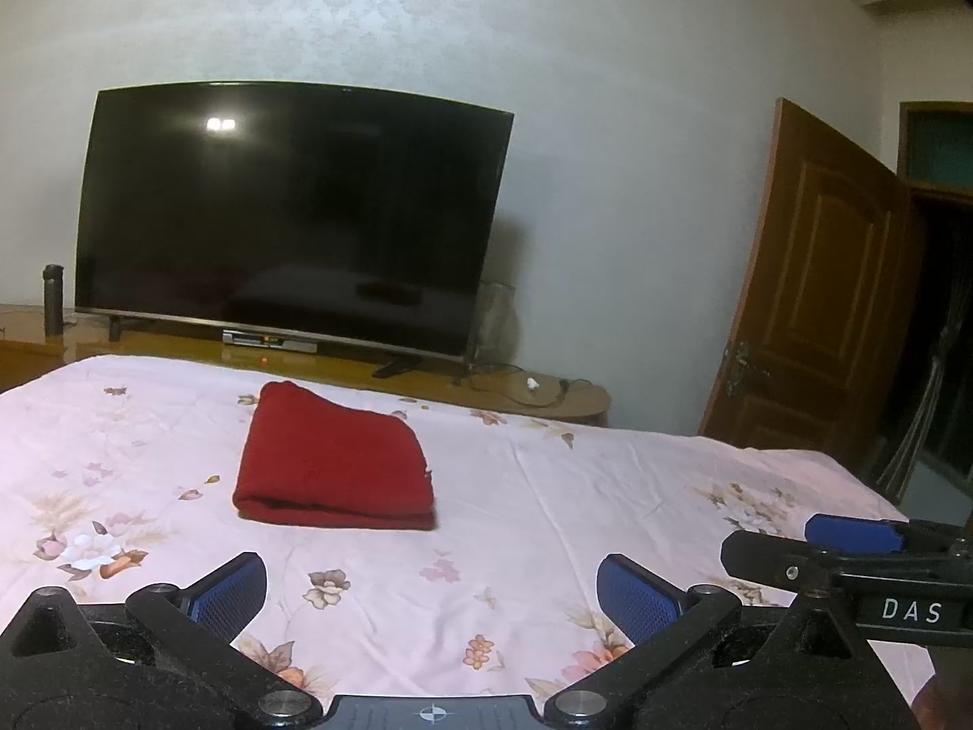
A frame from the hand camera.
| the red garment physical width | 10 inches |
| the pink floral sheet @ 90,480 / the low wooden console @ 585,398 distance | 54 inches |
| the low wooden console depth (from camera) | 61 inches |
